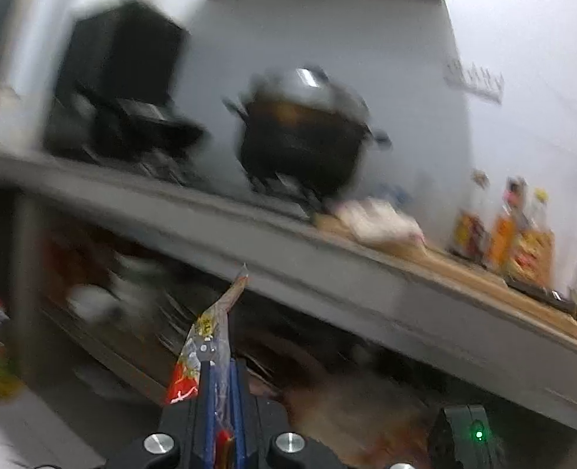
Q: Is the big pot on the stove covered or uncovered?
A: It is covered with a lid.
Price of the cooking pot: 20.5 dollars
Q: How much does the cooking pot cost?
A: 20.5 dollars
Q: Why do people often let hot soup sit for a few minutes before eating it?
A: They let it cool so that it doesn't burn their mouth.
Q: Say the depth of the black pot @ [300, 132]. In inches, please.
A: 27.0
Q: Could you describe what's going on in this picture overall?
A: This is a slightly blurry, tilted view of a kitchen counter with a large dark pot on a stove and some bottles on a wooden board. Below the counter is a dim open space with a shelf and various items. In the foreground, a dark gripper holds a shiny, colourful packet upright.
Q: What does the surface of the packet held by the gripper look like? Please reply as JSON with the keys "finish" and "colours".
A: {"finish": "shiny and crinkled", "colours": ["red", "yellow", "silver"]}
